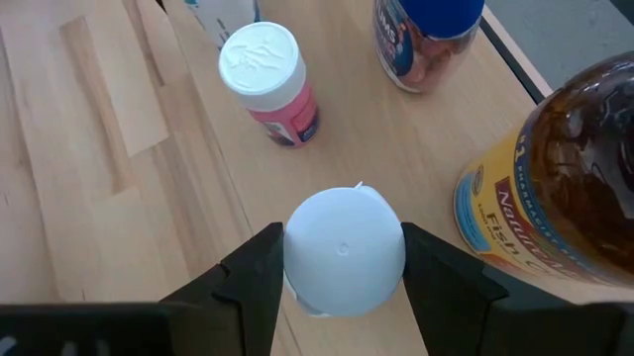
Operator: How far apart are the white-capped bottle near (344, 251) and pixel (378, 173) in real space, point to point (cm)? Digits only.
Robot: 11.2
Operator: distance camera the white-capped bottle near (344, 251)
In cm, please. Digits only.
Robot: 10.0
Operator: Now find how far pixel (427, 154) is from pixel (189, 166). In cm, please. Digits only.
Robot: 19.3
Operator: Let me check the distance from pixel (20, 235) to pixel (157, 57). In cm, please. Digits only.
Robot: 20.3
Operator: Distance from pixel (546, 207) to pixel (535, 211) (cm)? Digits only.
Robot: 0.6
